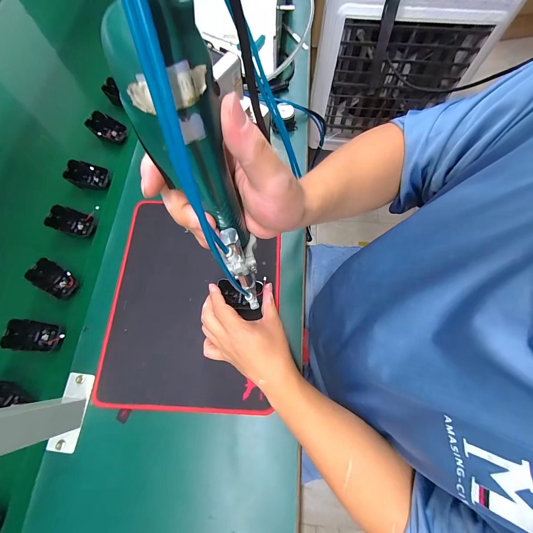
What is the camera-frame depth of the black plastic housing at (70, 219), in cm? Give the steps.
Opposite edges: (47, 214), (95, 229)
True size across the view ~ 8.7 cm
Apparent size = sqrt((95 - 47)**2 + (229 - 214)**2) = 50 px
Focal length ~ 270 px
Depth = focal length * true size / apparent size = 270 * 8.7 / 50 = 47.0 cm
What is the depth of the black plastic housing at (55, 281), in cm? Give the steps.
Opposite edges: (32, 266), (74, 294)
True size across the view ~ 8.3 cm
Apparent size = sqrt((74 - 32)**2 + (294 - 266)**2) = 50 px
Depth = focal length * true size / apparent size = 270 * 8.3 / 50 = 44.8 cm
